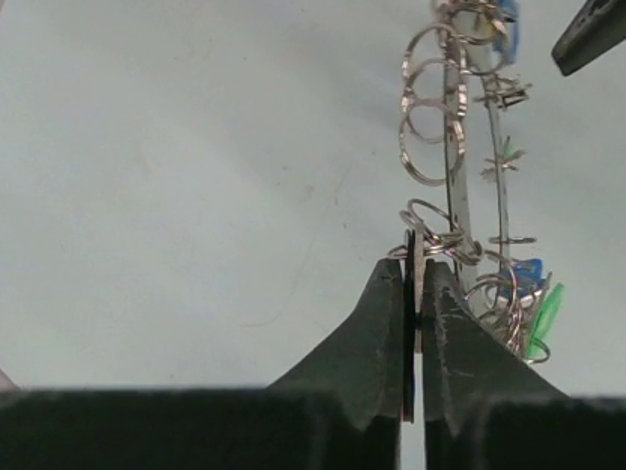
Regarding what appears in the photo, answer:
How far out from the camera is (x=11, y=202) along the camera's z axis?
685mm

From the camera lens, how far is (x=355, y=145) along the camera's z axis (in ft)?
1.56

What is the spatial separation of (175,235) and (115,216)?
0.229 feet

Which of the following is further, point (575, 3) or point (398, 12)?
point (398, 12)

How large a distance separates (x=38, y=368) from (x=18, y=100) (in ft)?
0.85

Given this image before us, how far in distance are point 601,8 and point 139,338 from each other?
1.830 feet

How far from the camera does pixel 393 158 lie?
1.508 feet

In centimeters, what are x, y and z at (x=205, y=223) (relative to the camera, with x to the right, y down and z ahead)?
(-8.6, -1.0, 55.9)

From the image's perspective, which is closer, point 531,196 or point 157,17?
point 531,196

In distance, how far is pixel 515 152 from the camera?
40.7 centimetres

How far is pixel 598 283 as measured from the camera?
39.4 cm

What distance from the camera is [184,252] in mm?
576

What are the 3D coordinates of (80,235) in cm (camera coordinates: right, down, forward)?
(-20.9, -0.1, 64.0)

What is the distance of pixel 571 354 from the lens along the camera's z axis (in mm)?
410

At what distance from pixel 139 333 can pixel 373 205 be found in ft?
0.87

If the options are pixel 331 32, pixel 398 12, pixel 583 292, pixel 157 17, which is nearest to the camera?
pixel 583 292

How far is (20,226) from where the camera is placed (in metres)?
0.68

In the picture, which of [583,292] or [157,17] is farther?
[157,17]

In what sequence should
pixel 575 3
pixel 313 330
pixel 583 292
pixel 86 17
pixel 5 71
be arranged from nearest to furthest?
pixel 575 3 → pixel 583 292 → pixel 313 330 → pixel 86 17 → pixel 5 71

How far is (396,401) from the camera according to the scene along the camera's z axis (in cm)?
7.3

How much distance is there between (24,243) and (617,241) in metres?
0.55

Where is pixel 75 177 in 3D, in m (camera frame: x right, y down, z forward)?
(-0.212, -0.055, 0.633)

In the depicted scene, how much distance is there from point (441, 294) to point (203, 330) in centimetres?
47.9
